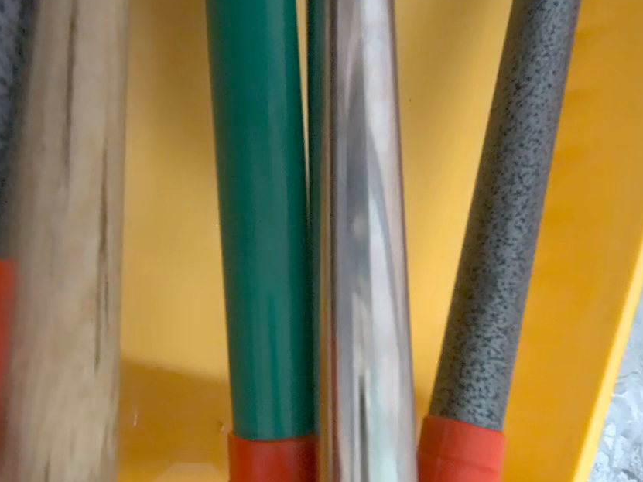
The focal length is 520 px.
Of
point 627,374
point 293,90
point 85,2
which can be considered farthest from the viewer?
point 627,374

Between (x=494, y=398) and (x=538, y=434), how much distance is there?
0.238ft

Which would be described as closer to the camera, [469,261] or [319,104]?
[319,104]

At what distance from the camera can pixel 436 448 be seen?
0.436 feet

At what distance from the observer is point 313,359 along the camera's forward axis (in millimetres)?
114

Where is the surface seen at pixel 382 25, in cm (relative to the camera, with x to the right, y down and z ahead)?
(1.3, -4.2, 12.0)

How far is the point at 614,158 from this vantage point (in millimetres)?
198

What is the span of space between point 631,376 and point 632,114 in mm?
189

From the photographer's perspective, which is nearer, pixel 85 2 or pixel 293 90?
pixel 85 2

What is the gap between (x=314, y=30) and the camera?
0.397 ft

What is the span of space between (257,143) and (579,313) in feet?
0.464

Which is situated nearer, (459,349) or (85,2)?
(85,2)

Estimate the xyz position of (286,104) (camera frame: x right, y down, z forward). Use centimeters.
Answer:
(-0.8, -2.7, 12.0)

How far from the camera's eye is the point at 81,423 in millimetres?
93

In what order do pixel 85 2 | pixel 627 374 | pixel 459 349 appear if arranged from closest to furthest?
1. pixel 85 2
2. pixel 459 349
3. pixel 627 374

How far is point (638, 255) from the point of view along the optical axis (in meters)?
0.185

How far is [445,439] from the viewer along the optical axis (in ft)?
0.436

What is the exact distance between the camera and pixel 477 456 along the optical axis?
0.431ft

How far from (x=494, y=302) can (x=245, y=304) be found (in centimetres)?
7.2

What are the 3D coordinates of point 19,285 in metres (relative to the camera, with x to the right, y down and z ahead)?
(-0.053, 0.008, 0.090)

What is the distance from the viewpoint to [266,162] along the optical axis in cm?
11.7

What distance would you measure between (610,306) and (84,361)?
0.175 m

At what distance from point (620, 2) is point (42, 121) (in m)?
0.206
